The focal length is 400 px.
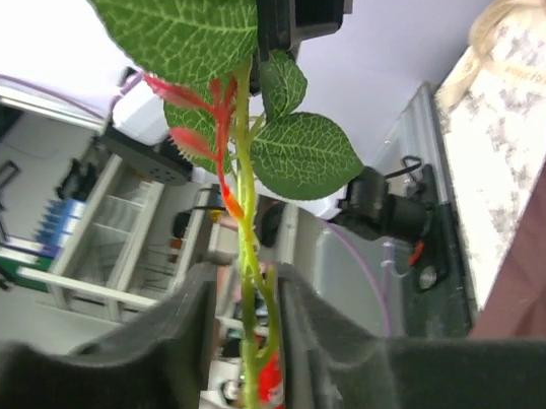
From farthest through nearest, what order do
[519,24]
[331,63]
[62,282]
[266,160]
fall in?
1. [62,282]
2. [331,63]
3. [519,24]
4. [266,160]

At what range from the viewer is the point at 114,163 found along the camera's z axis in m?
2.625

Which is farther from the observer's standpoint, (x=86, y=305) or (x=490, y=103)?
(x=86, y=305)

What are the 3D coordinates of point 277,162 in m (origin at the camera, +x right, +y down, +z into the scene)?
(0.002, -0.016, 0.154)

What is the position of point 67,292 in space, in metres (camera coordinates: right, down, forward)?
(-1.201, 0.516, 2.268)

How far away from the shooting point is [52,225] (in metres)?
2.385

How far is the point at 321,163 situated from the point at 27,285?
2.617m

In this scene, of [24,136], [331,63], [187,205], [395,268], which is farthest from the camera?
[24,136]

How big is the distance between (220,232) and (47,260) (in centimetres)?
102.8

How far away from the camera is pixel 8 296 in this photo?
2.391 m

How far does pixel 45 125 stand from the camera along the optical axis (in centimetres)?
298.8

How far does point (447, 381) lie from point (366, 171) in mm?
523

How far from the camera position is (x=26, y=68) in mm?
802

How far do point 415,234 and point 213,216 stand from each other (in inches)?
85.39

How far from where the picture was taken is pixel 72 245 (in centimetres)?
222.9

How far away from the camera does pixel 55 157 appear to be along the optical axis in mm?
2832

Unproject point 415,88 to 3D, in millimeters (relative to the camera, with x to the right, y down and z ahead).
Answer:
(264, -214, 748)

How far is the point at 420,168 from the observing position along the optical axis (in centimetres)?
63.3

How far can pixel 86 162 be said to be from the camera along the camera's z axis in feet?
8.959

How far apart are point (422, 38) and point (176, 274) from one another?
1.977m

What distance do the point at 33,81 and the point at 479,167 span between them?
852 millimetres

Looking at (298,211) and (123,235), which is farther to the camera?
(298,211)

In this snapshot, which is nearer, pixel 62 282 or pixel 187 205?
pixel 62 282
